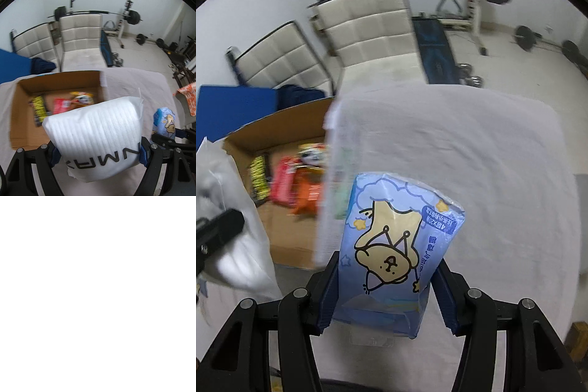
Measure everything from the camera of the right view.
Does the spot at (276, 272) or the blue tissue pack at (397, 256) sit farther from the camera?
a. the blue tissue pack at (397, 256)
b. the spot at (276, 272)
b
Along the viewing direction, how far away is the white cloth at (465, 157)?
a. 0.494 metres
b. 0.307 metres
b
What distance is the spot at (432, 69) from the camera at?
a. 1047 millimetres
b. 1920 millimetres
a
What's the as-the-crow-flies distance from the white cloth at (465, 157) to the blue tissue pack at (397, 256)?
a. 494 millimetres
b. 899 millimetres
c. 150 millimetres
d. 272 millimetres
d
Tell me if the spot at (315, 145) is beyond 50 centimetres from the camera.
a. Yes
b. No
b
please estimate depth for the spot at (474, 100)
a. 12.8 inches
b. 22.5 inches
a
